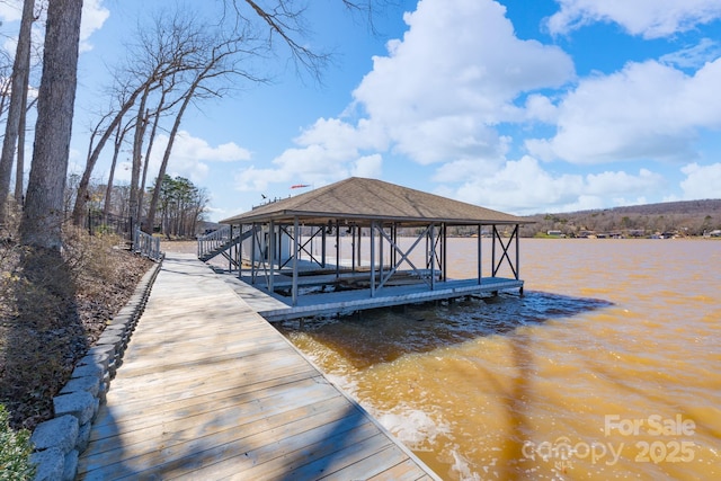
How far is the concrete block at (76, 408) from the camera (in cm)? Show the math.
Opposite edges: (53, 407), (97, 408)
Actual size ≈ 32.6 cm
Size in the image = √((97 - 53)² + (408 - 407)²) = 44 px
Focal length ≈ 350 px
Depth = focal length × actual size / size in the image = 350 × 32.6 / 44 = 259.3 cm
